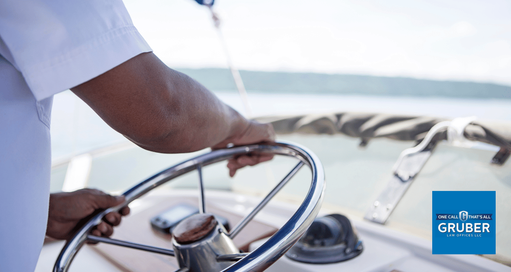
Give me the range from the camera to the steering wheel spoke at 130,245. Use centimeters.
Answer:
The depth is 68.7 cm.
What distance is the thin cable from the camera at? Use centimeters.
Answer:
Approximately 159.4 cm.
Is the small electronic device nearer the camera than the surface at 147,94 is? (yes/no)
Answer:
No
